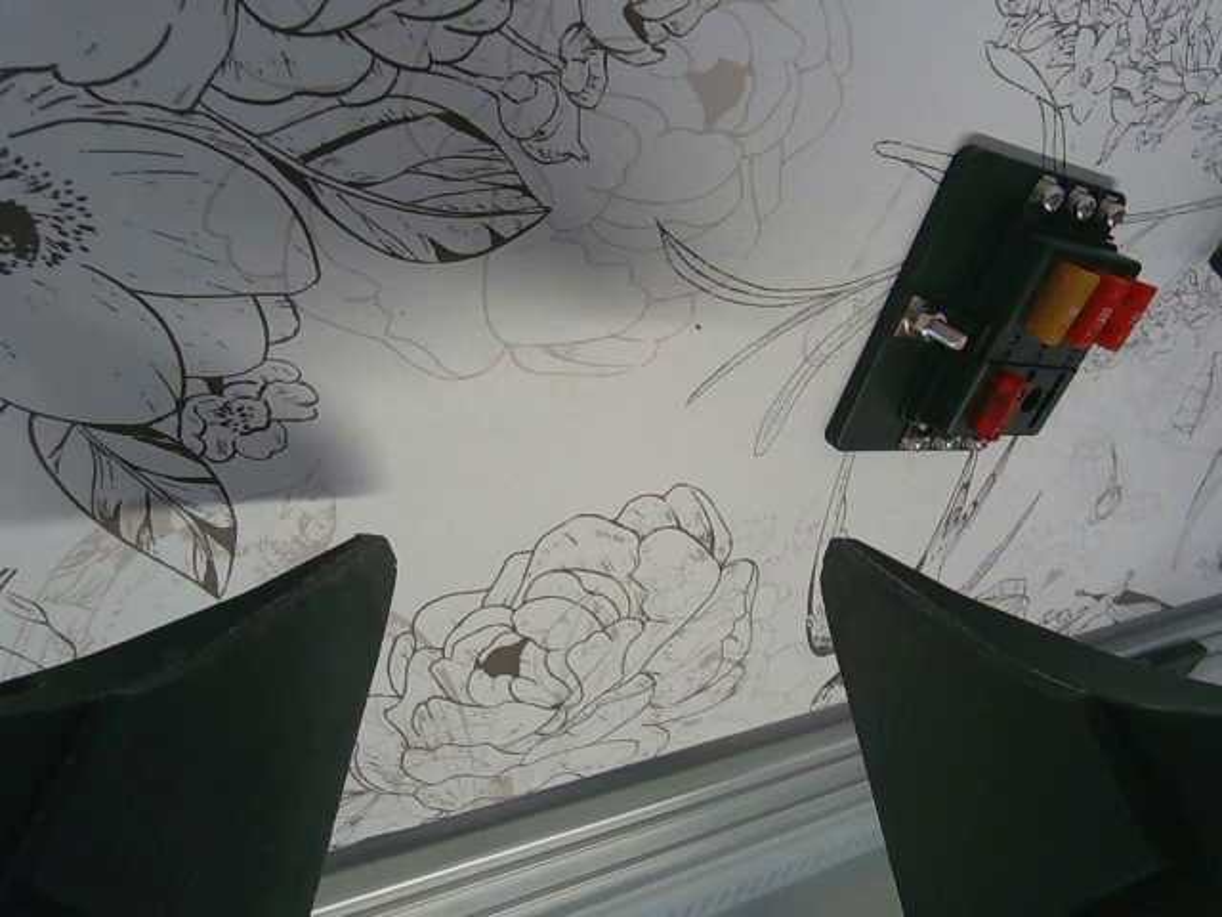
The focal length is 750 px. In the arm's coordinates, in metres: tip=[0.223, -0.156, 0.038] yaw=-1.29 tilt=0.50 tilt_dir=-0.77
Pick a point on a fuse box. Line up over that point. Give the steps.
Fuse box: pixel (1016, 281)
Going straight down, the gripper lands at: (521, 458)
Gap right in the image ≈ 0.130 m
Gap up in the image ≈ 0.027 m
Image right, in the arm's axes = (cos(yaw), sin(yaw)) = (cos(-1.29), sin(-1.29)) = (0.277, -0.961)
Image up, in the arm's axes = (-sin(yaw), cos(yaw)) = (0.961, 0.277)
Move = gap right · image right + gap up · image up = 0.130 · (0.277, -0.961) + 0.027 · (0.961, 0.277) = (0.062, -0.117) m
New position = tip + move = (0.223, -0.156) + (0.062, -0.117) = (0.285, -0.273) m
Distance to move = √(0.062² + (-0.117)²) = 0.132 m
Already lined up (within 0.02 m)? 0.132 ≥ 0.02, so no
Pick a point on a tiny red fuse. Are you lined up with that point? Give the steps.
Tiny red fuse: pixel (1007, 390)
Going straight down, the gripper lands at: (521, 458)
Gap right in the image ≈ 0.128 m
Gap up in the image ≈ 0.000 m
Image right, in the arm's axes = (cos(yaw), sin(yaw)) = (cos(-1.29), sin(-1.29)) = (0.277, -0.961)
Image up, in the arm's axes = (-sin(yaw), cos(yaw)) = (0.961, 0.277)
Move = gap right · image right + gap up · image up = 0.128 · (0.277, -0.961) + 0.000 · (0.961, 0.277) = (0.035, -0.123) m
New position = tip + move = (0.223, -0.156) + (0.035, -0.123) = (0.258, -0.279) m
Distance to move = √(0.035² + (-0.123)²) = 0.128 m
Lined up (within 0.02 m)? 0.128 ≥ 0.02, so no
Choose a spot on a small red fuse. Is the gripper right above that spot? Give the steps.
Small red fuse: pixel (1110, 295)
Going straight down, the gripper lands at: (521, 458)
Gap right in the image ≈ 0.151 m
Gap up in the image ≈ 0.024 m
Image right, in the arm's axes = (cos(yaw), sin(yaw)) = (cos(-1.29), sin(-1.29)) = (0.277, -0.961)
Image up, in the arm's axes = (-sin(yaw), cos(yaw)) = (0.961, 0.277)
Move = gap right · image right + gap up · image up = 0.151 · (0.277, -0.961) + 0.024 · (0.961, 0.277) = (0.065, -0.138) m
New position = tip + move = (0.223, -0.156) + (0.065, -0.138) = (0.288, -0.294) m
Distance to move = √(0.065² + (-0.138)²) = 0.153 m
Lined up (within 0.02 m)? 0.153 ≥ 0.02, so no
